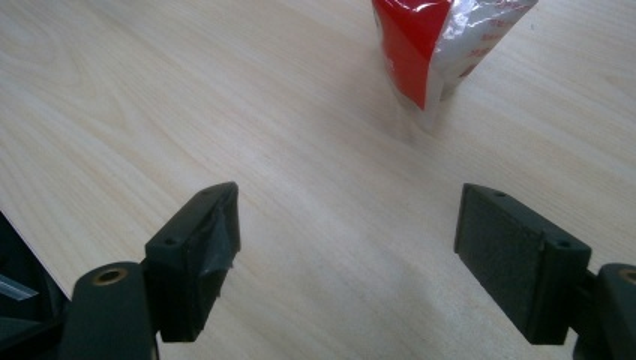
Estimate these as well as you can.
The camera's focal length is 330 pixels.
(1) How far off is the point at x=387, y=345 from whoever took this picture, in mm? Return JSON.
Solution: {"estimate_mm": 115}
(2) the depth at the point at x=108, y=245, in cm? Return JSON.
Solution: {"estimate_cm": 13.7}
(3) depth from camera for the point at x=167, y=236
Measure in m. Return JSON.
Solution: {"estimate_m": 0.065}
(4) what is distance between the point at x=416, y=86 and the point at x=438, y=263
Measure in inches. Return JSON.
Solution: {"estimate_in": 3.0}
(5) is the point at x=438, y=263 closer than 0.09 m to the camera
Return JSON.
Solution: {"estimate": false}
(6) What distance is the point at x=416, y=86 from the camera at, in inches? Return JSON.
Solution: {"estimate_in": 5.6}
